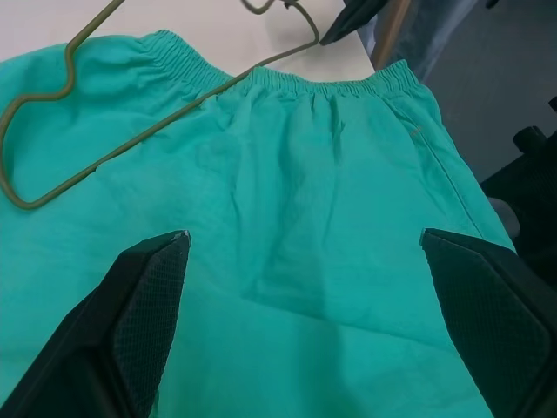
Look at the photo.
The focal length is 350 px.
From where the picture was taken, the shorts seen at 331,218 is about nineteen centimetres away.
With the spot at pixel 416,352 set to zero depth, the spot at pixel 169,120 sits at eight centimetres.
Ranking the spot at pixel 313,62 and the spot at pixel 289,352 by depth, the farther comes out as the spot at pixel 313,62.
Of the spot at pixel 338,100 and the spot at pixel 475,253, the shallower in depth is the spot at pixel 475,253.
